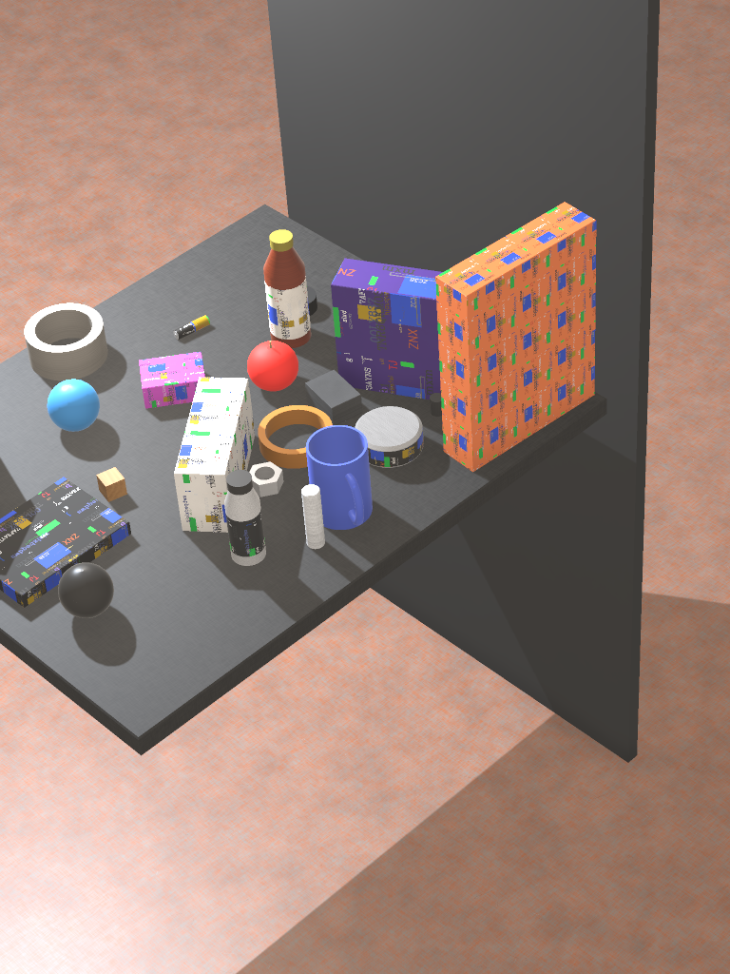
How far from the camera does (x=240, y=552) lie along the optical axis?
2777 millimetres

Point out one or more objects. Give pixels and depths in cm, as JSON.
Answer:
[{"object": "ball", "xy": [73, 405], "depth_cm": 294.6}]

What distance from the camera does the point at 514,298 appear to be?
109.04 inches

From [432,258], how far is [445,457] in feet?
1.30

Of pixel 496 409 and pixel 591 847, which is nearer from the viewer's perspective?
pixel 496 409

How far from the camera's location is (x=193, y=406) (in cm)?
286.8

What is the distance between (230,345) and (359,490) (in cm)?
43.3

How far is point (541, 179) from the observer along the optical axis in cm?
293.2

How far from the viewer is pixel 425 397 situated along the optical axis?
299.6 cm

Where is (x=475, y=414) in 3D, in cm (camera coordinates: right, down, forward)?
(13.4, -8.8, 283.3)

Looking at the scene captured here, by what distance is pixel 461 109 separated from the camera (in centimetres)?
297.8

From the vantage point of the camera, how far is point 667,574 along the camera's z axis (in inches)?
149.06

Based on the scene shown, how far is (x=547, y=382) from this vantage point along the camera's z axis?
2.90 m

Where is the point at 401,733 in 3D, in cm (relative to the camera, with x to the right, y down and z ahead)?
(5.6, 37.6, 356.6)

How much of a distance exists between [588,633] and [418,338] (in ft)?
2.17

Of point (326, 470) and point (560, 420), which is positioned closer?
point (326, 470)

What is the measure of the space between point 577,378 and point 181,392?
50.8 centimetres
